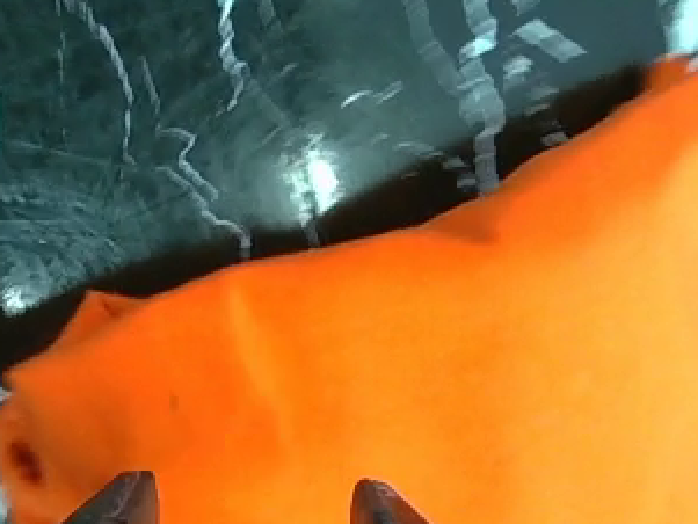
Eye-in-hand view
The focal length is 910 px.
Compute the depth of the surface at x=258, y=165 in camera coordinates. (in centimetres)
about 19 cm
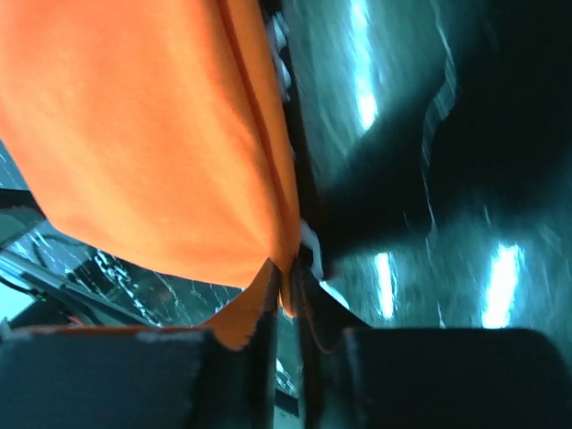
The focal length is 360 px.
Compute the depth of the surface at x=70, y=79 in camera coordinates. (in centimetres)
about 15 cm
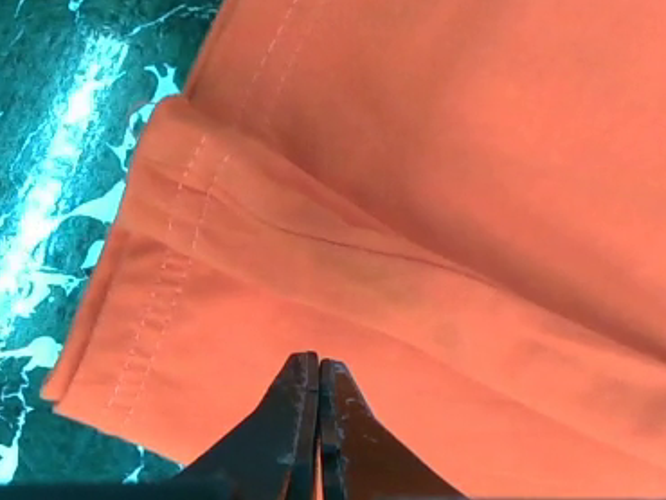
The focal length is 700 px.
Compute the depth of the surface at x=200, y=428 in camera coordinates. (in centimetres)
about 19 cm
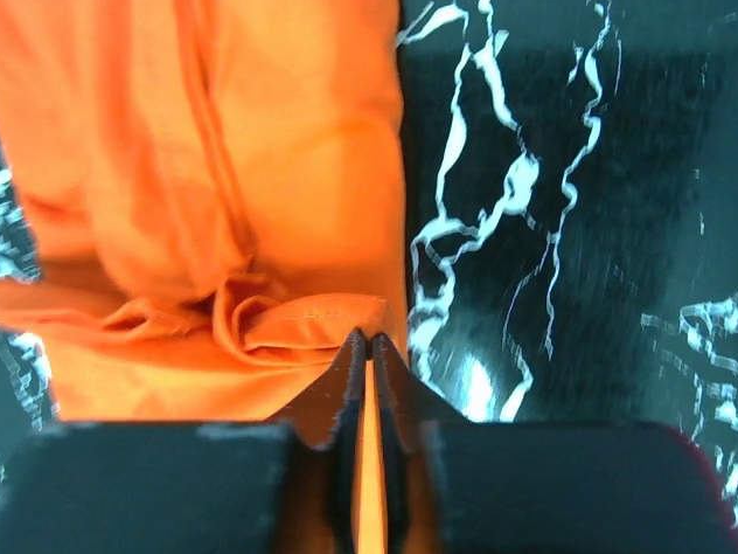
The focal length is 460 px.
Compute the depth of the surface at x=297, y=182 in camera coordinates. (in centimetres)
about 17 cm
